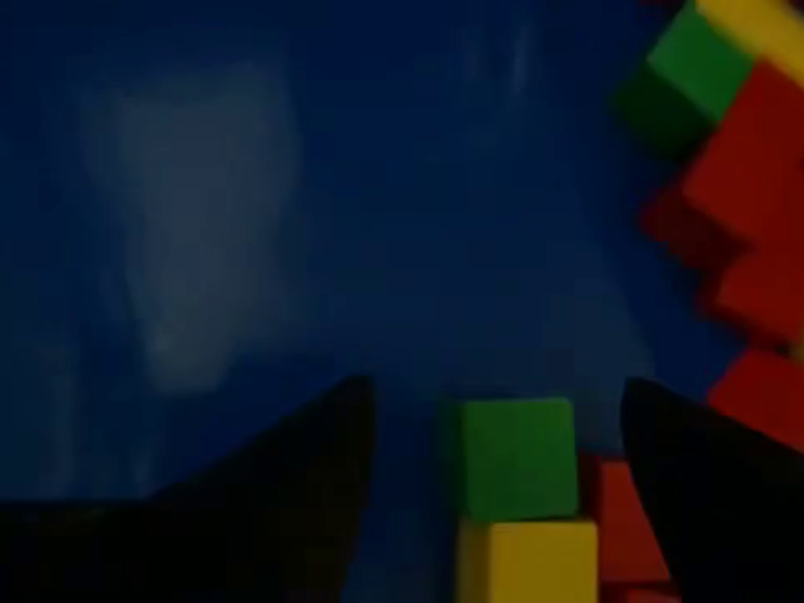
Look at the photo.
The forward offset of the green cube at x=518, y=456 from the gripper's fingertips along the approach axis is 0.9 centimeters.
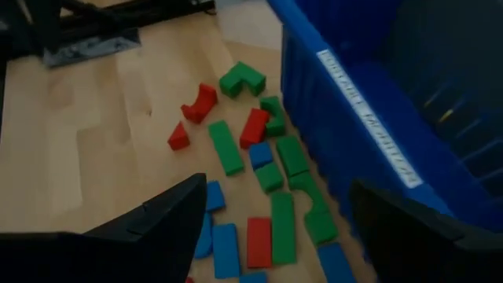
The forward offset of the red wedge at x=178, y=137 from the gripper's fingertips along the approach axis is 26.9 centimeters.
